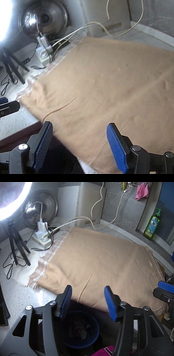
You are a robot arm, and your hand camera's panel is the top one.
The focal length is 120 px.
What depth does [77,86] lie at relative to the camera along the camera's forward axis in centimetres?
36.7

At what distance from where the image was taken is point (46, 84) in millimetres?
391

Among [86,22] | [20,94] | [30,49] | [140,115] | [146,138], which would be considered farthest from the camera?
[30,49]

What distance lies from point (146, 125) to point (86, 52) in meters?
0.375

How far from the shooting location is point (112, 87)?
13.20 inches

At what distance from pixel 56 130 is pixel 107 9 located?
59.7cm

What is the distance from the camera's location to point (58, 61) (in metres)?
0.499

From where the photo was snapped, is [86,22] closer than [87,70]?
No

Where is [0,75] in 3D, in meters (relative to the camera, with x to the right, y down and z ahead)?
(-0.524, -0.076, 0.591)

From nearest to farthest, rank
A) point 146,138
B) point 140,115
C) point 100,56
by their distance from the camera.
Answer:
point 146,138, point 140,115, point 100,56

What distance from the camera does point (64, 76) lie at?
416mm

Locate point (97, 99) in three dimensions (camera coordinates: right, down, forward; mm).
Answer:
(27, 33, 316)

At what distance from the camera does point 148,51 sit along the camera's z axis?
0.423m

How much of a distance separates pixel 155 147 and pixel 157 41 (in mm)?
515

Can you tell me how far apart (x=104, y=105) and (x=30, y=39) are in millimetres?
641

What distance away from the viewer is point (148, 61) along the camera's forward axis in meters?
0.386

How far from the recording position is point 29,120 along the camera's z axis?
1.064 feet

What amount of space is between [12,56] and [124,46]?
1.560 ft

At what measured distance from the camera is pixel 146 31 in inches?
21.90

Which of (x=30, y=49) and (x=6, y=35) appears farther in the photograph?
(x=30, y=49)

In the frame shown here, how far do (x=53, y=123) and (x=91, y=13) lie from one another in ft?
1.693

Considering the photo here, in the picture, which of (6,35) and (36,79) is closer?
(36,79)

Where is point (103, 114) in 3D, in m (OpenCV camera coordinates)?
(0.039, 0.065, 0.276)
